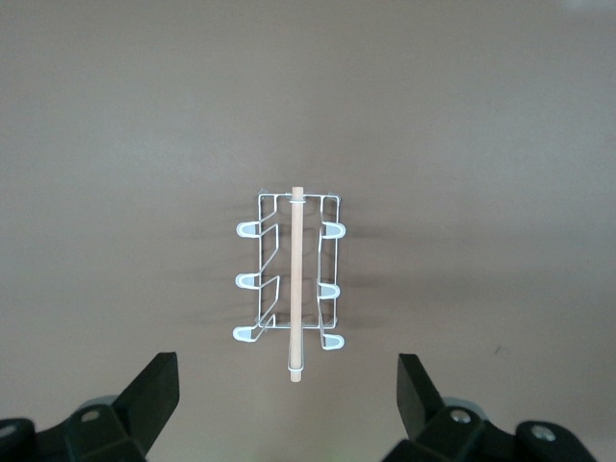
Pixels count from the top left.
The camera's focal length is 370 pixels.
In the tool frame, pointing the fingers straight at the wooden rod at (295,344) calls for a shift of 0.4 inches to the left and 4.1 inches down.
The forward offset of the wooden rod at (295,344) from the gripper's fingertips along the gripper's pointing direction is 11.9 inches.
